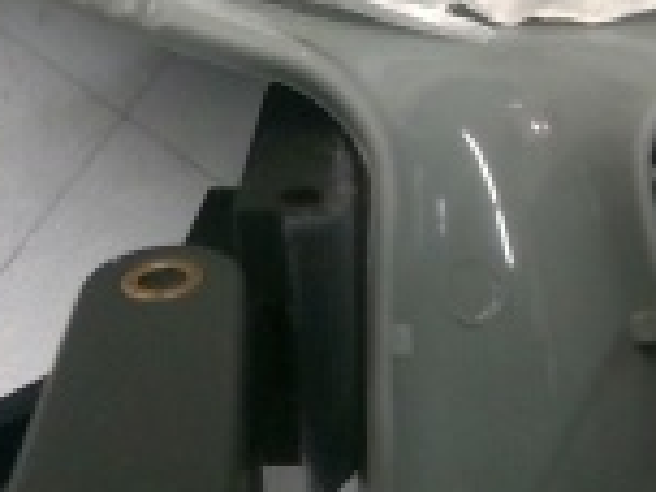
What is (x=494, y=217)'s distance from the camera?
8.8 cm

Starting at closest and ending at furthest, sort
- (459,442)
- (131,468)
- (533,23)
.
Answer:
(131,468) → (459,442) → (533,23)

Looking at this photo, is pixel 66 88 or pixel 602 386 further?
pixel 66 88

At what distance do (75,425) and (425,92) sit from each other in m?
0.049

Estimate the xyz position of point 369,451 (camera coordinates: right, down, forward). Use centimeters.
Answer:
(0.4, 1.8, 8.3)

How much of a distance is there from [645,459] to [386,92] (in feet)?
0.142

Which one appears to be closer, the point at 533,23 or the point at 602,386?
the point at 602,386

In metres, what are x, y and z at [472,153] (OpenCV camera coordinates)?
(0.014, -0.009, 0.090)

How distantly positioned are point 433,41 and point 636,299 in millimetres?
38

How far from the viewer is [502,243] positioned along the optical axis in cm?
8.7

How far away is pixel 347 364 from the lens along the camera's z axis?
82 millimetres

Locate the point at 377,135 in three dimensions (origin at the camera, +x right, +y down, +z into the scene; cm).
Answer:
(0.5, -1.0, 8.8)

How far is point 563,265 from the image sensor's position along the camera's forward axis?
86 millimetres

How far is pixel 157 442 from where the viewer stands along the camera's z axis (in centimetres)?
6.2

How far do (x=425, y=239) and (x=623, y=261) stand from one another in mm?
19

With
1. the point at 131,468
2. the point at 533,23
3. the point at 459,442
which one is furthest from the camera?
the point at 533,23

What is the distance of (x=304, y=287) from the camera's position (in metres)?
0.078

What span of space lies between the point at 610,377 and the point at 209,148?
5.4cm

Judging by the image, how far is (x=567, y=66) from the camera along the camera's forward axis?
97 millimetres

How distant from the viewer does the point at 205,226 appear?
92 mm

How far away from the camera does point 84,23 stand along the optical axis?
112 mm
